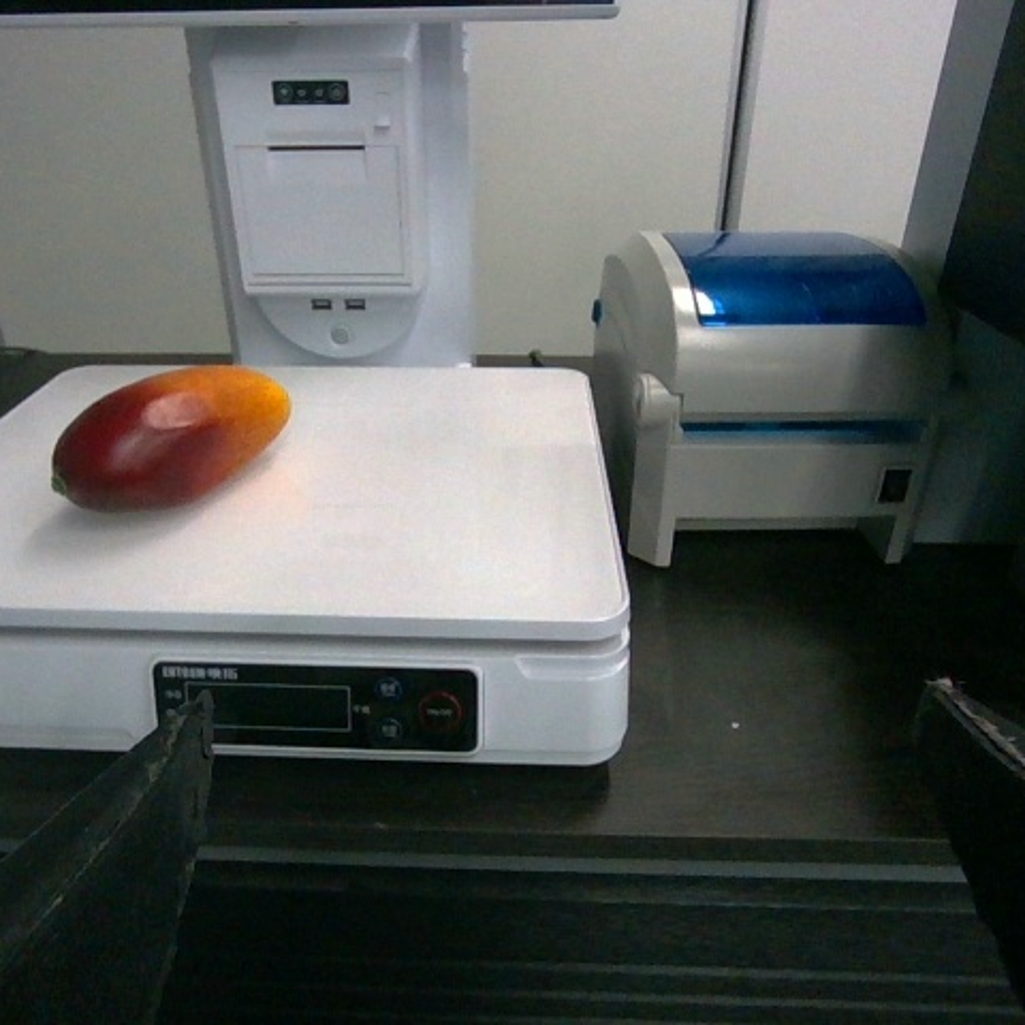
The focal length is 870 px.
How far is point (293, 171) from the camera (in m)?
0.554
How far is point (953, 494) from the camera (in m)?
0.516
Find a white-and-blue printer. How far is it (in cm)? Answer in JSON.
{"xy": [780, 387], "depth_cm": 46.7}
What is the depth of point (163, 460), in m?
0.378
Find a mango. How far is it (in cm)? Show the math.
Pixel: (171, 434)
Edges: (52, 469), (288, 410)
Size in pixels = √((288 - 52)² + (469 - 410)²) = 243 px
True size ≈ 11.5 cm
Depth = focal length · true size / size in pixels = 870 · 11.5 / 243 = 41.2 cm
